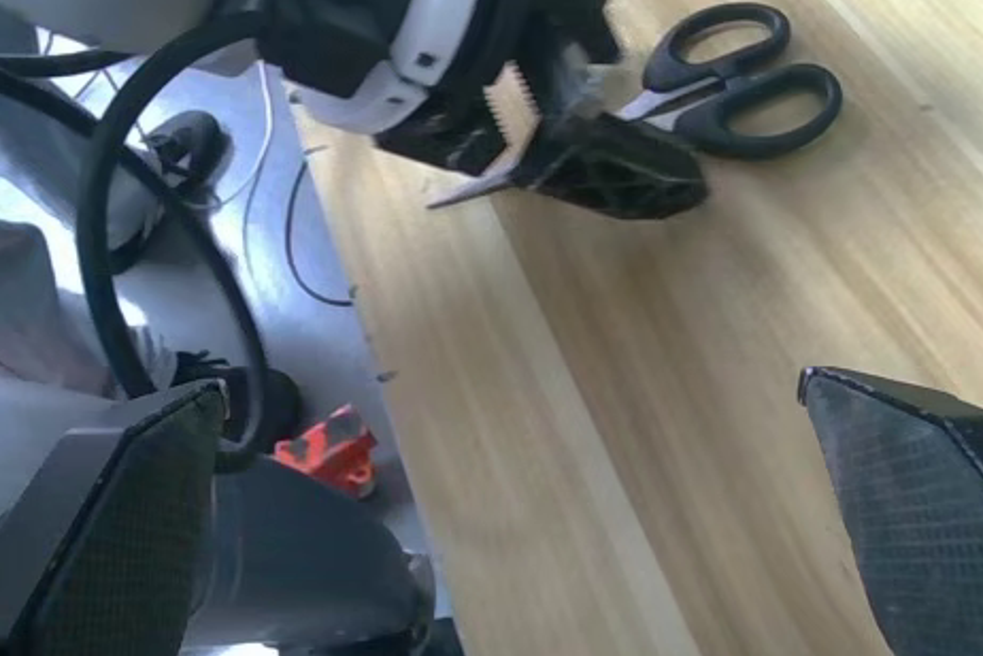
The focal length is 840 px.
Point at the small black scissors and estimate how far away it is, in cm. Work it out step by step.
Location: (690, 99)
Endpoints: (658, 46), (832, 120)
Apparent size = √((832 - 658)² + (120 - 46)²) = 189 px
Actual size ≈ 6.3 cm
Depth = focal length × actual size / apparent size = 840 × 6.3 / 189 = 28.0 cm
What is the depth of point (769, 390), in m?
0.225
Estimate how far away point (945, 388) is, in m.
0.213
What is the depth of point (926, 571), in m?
0.079
